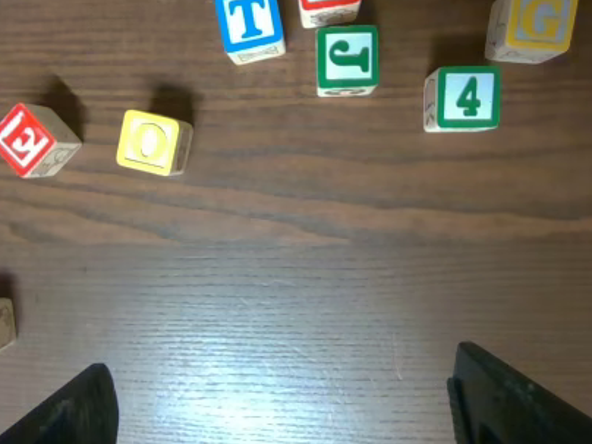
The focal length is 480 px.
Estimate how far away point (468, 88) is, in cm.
23.1
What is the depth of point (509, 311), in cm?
27.2
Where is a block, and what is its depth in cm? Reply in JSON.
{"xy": [246, 6], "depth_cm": 23.7}
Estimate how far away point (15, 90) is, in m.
0.285
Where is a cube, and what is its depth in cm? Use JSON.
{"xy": [34, 141], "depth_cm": 25.5}
